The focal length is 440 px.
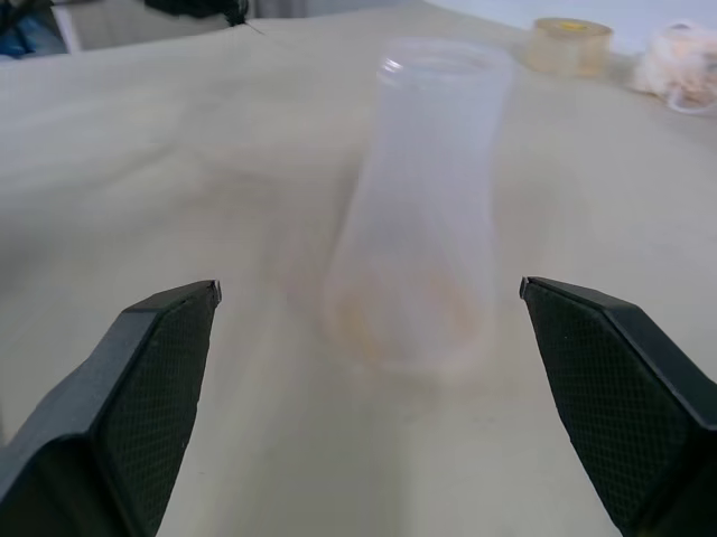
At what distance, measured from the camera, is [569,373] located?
0.083 meters

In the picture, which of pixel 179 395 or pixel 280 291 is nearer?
pixel 179 395

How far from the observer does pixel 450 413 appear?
0.198 m

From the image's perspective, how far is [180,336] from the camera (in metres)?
0.079

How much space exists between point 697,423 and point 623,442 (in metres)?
0.013

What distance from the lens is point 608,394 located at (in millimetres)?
70

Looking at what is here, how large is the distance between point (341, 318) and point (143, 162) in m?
0.245

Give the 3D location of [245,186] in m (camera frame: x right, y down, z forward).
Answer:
(-0.082, -0.064, 0.346)

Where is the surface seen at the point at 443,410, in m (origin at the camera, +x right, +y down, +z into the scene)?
(0.041, 0.063, 0.199)

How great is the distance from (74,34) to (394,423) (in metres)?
1.081

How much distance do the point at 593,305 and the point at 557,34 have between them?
25.07 inches

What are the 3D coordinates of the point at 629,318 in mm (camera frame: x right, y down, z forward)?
(45, 8, 72)

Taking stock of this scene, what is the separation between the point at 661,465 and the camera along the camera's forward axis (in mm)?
60

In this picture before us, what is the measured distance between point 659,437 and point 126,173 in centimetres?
38.8

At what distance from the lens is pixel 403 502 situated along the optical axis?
168 mm

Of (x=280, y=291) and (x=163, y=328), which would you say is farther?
(x=280, y=291)

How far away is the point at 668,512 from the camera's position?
0.060m

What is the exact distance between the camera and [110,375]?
0.061 meters

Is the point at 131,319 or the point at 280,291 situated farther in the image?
the point at 280,291

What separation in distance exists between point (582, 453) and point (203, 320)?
7.6cm

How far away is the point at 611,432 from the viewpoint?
0.070 metres
